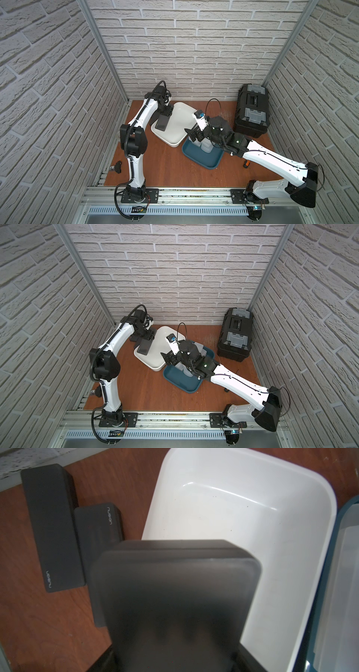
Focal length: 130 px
Question: What's the distance between the gripper's fingertips and the long black case at 52,526?
A. 74.8 centimeters
B. 26.8 centimeters
C. 44.8 centimeters
Answer: B

